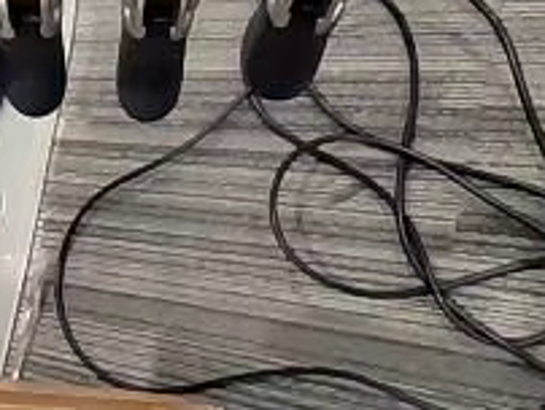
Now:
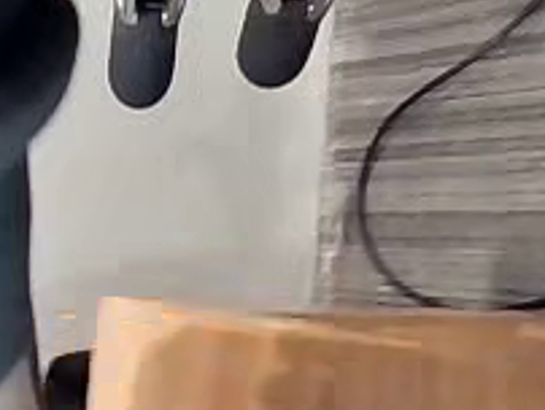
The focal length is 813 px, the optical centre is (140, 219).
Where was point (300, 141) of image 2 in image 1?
[18, 204]
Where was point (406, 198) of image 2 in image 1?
[96, 275]
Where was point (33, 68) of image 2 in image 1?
on the gripper
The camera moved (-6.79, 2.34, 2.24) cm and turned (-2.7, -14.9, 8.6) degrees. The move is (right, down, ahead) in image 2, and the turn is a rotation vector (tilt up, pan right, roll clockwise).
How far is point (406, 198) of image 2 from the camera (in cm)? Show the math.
Same point in image 1: (96, 275)
Lens distortion: small
With the camera's turn undone = (96, 275) rotated by (2.7, 14.9, -8.6) degrees = (315, 227)
Disparity in x = 315 − 406 = -91 px
Pixels from centre = 315 − 140 = 175 px
Depth = (focal length × move right − pixels from centre × move ahead) ÷ disparity = (813 × (-6.79) − 175 × 2.24) ÷ (-91) = (-5520.27 − 392) ÷ (-91) = -5912.27 ÷ (-91) = 65.0 cm
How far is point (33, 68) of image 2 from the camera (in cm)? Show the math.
Same point in image 1: it moves with the camera, so can't triangulate
Depth ≈ 6.0 cm
